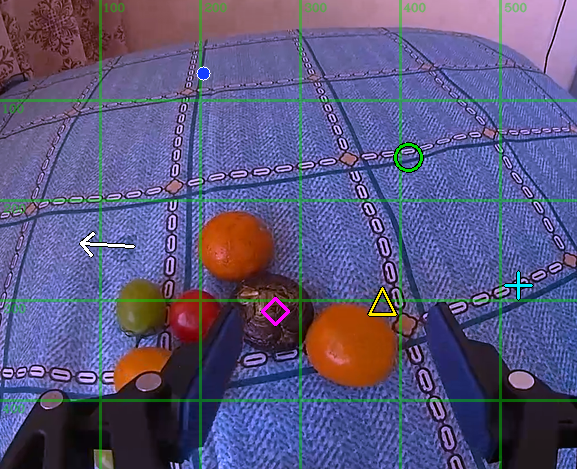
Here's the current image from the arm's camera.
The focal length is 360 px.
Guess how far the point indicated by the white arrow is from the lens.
About 21.3 cm.
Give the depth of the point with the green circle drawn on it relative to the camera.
About 25.3 cm.
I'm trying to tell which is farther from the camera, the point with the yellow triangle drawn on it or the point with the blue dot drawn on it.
The point with the blue dot drawn on it.
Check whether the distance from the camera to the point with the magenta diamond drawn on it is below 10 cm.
No.
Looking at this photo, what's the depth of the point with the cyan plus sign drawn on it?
About 18.0 cm.
